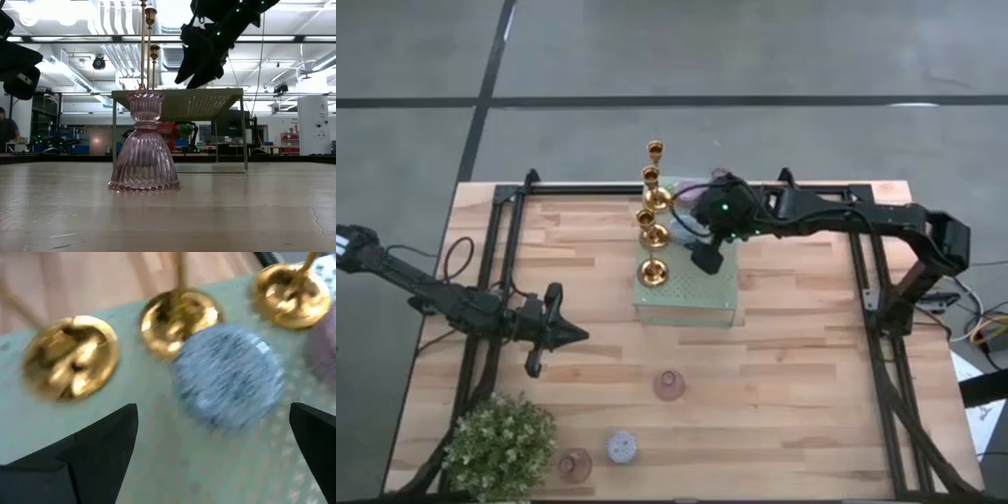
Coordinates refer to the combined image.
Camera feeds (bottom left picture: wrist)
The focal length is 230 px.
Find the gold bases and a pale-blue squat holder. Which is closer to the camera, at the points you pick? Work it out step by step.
Gold bases: pixel (73, 357), depth ≈ 15.8 cm
Pale-blue squat holder: pixel (228, 381), depth ≈ 12.3 cm
Comparison: 12.3 < 15.8
Closer to the camera: pale-blue squat holder
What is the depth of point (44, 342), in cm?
16.2
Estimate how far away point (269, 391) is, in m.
0.12
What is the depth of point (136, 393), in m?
0.16
